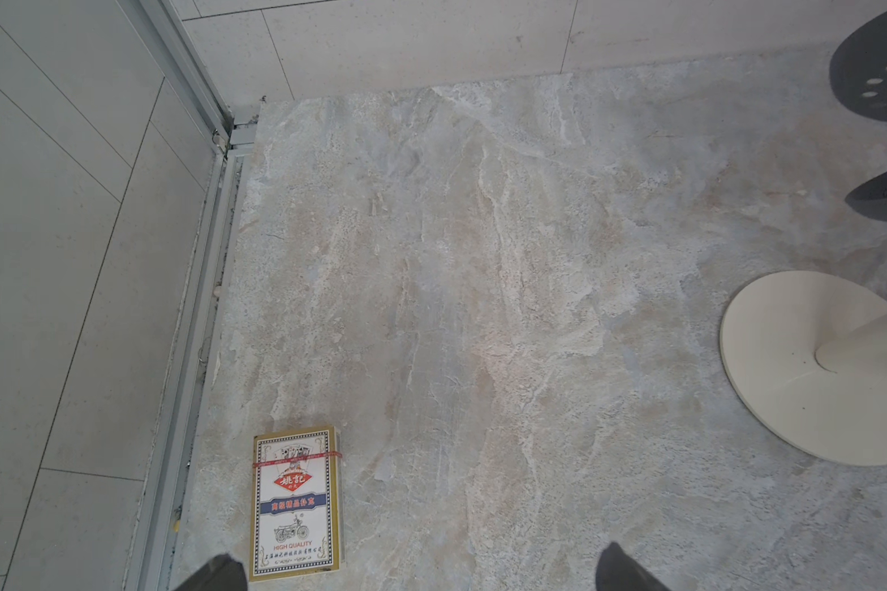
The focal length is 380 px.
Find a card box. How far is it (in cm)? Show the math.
Pixel: (296, 503)
Edges: (251, 504), (339, 502)
Span in pixels = √((339 - 251)² + (504 - 502)²) = 88 px
True span ≈ 5.9 cm
Depth = focal length · true span / span in pixels = 380 · 5.9 / 88 = 25.5 cm
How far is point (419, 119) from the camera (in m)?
0.393
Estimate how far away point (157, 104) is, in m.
0.355
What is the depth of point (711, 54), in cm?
40.7
